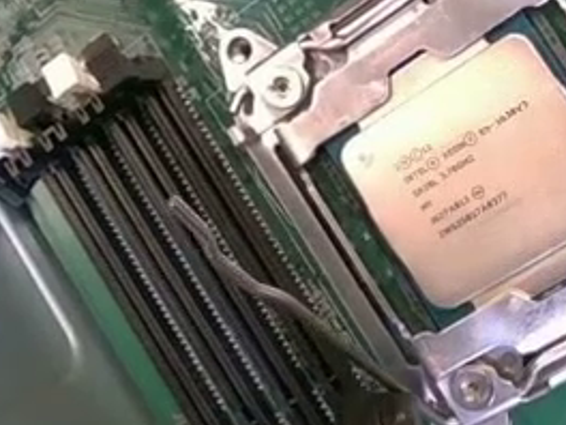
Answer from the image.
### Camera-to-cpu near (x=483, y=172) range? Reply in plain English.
The depth is 16 centimetres.

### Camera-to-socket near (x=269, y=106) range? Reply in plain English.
The depth is 17 centimetres.

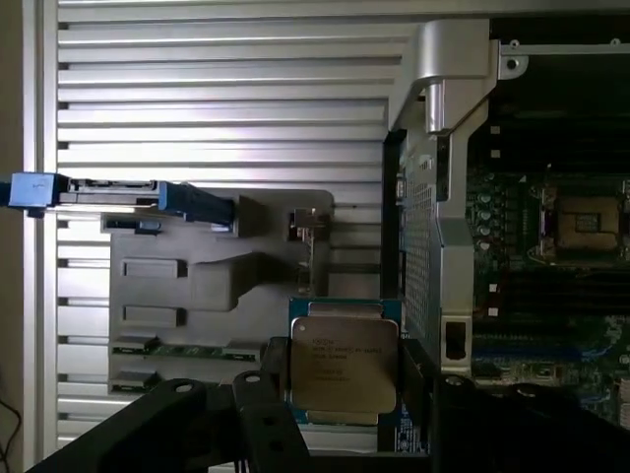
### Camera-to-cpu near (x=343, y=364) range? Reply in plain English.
The depth is 14 centimetres.

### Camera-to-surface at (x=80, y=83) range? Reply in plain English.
The depth is 39 centimetres.

